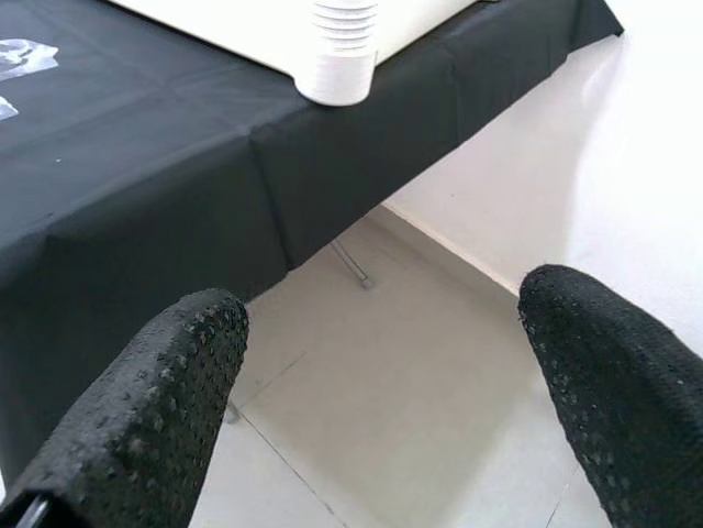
Pick the farther one: the surface at (296,78) or the surface at (242,339).
surface at (296,78)
I'd like the distance from the camera to the surface at (132,168). Report lengths in centimeters.
22.8
Find the depth of the surface at (21,176). Report lengths in centimeters.
21.3
Give me the range from the camera to the surface at (129,349). Report lengths in centimeters.
7.2
how far between the surface at (129,349) and the surface at (296,78)
Report lengths in centimeters.
26.9
What's the camera depth reading for the surface at (183,417)? Report lengths in centimeters.
6.8
